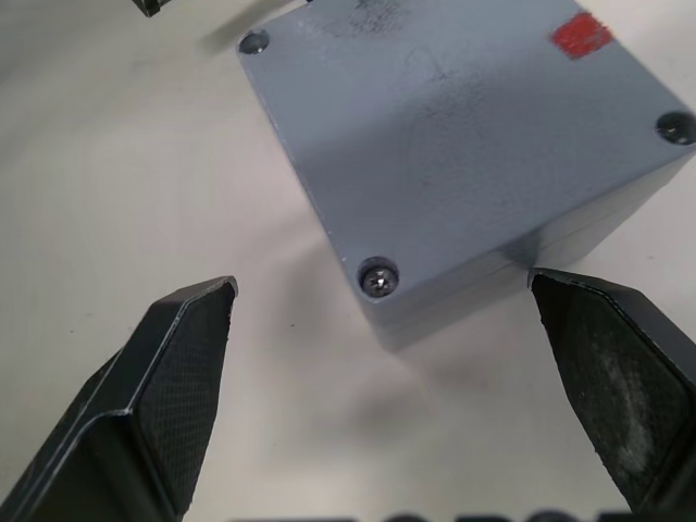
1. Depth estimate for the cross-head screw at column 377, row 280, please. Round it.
around 8 cm
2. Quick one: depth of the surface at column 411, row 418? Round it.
around 12 cm
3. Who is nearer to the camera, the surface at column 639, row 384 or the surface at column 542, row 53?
the surface at column 639, row 384
